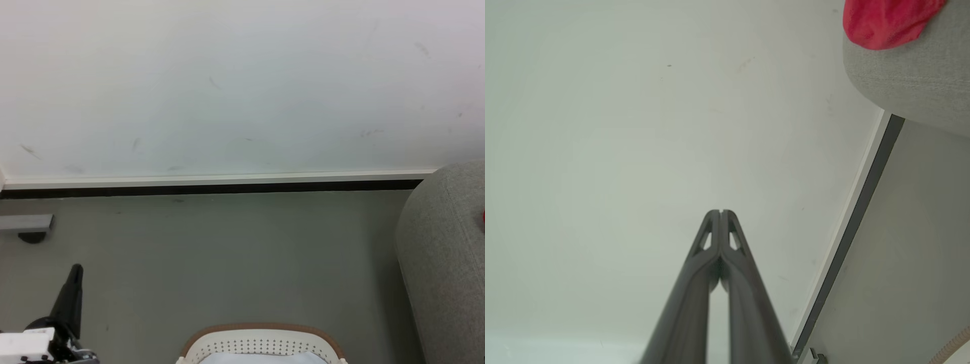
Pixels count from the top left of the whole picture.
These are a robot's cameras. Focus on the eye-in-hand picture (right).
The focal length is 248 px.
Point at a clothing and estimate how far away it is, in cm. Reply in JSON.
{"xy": [886, 23], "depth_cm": 18.9}
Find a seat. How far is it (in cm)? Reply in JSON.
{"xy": [957, 81], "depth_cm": 17.9}
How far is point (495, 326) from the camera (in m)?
0.91
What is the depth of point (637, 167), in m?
0.65
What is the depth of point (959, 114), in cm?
20.2
